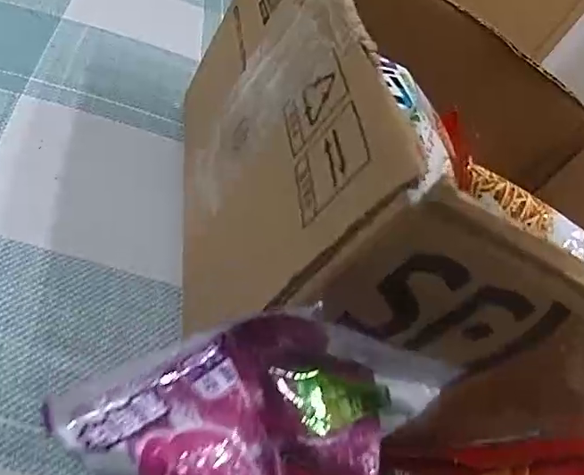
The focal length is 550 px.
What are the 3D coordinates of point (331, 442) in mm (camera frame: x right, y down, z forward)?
(10, 44, 115)

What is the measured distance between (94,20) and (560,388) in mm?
272

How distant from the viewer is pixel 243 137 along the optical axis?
0.535 feet

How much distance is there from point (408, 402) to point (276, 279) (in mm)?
41

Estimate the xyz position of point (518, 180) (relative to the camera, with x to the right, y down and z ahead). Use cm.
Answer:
(12.9, -3.6, 29.3)

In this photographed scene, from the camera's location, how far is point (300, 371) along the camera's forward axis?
0.110m

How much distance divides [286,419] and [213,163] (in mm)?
101

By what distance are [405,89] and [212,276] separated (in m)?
0.082

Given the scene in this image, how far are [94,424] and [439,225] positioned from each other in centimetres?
6.7

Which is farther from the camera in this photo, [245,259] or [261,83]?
[261,83]

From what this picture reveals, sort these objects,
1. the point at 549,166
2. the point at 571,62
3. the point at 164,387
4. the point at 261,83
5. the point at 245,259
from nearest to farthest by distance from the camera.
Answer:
the point at 164,387
the point at 245,259
the point at 261,83
the point at 549,166
the point at 571,62

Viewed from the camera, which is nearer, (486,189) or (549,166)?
(486,189)

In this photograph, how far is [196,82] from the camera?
0.787 ft

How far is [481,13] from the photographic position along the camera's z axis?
2058 millimetres

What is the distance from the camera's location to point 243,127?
16.6cm

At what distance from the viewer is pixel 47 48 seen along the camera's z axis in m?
0.234

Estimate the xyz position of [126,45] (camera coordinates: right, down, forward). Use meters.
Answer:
(-0.080, -0.102, 0.266)

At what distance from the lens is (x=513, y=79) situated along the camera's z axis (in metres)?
0.249

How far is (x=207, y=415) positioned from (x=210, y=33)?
0.280 metres

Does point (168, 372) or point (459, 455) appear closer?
point (168, 372)

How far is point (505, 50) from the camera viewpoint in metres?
0.239

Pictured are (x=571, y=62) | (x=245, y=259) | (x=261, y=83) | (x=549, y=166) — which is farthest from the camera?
(x=571, y=62)

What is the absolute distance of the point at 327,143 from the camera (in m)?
0.116
